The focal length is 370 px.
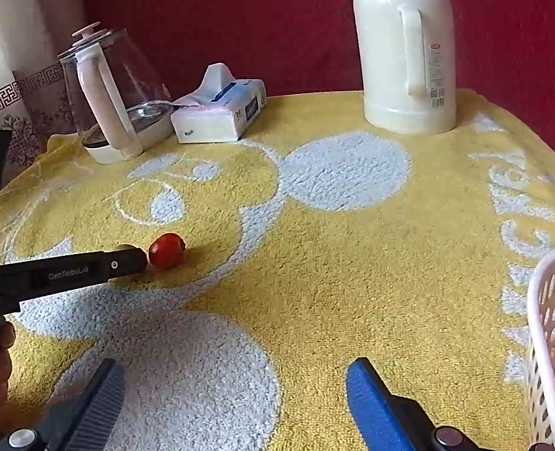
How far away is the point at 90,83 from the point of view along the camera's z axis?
375 millimetres

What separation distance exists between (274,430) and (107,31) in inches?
20.50

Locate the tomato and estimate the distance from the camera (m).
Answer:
[168, 250], 0.270 m

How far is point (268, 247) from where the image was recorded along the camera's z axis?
0.935ft

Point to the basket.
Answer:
(552, 309)

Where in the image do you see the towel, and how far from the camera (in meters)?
(356,297), 0.230 meters

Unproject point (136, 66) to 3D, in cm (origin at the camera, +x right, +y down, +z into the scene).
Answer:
(-19.7, -24.0, 47.4)

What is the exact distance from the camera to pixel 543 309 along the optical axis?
5.05 inches

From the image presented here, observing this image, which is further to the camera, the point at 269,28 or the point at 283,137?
the point at 269,28

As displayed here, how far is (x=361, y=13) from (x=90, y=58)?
0.335 metres

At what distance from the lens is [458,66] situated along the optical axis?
793 millimetres

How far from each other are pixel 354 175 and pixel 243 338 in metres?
0.199

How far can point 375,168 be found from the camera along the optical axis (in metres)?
0.351

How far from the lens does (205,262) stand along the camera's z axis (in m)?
0.281

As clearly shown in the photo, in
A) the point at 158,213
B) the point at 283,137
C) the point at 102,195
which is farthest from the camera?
the point at 283,137

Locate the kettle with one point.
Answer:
(118, 88)

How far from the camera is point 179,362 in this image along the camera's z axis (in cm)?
20.6

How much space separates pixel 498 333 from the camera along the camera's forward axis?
0.188 m

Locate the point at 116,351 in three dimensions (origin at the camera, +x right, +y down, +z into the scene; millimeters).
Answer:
(-108, 84, 219)

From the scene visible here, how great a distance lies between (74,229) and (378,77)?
0.396 m

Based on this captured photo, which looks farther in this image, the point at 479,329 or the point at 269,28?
the point at 269,28
